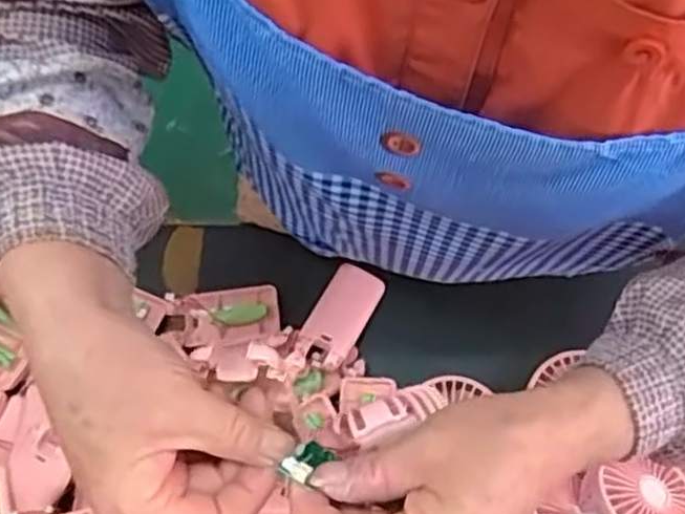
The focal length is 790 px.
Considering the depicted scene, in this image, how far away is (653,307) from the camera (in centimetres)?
33.6

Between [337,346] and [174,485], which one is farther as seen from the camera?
[337,346]

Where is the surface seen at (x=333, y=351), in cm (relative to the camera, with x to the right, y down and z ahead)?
(-0.5, 8.1, 65.8)

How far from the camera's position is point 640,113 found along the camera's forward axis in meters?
0.26

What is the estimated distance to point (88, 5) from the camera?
1.244 ft

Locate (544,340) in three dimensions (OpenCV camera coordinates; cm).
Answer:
(17.8, 7.3, 66.5)

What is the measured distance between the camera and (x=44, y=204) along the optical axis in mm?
331

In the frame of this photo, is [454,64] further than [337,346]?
No

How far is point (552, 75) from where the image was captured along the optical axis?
0.26 meters

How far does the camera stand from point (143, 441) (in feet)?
0.96

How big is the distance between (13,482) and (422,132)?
0.46m

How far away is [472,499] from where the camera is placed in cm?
28.2

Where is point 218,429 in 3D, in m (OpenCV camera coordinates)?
(-0.046, 0.067, 0.304)

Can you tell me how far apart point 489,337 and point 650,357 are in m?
0.37

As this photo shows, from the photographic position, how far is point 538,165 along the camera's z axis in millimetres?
292

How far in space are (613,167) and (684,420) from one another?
11.6cm

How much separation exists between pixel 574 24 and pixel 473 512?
0.565 feet

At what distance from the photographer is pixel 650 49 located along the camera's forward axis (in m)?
0.23

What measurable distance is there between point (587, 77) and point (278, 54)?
108 mm

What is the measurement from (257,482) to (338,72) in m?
0.16
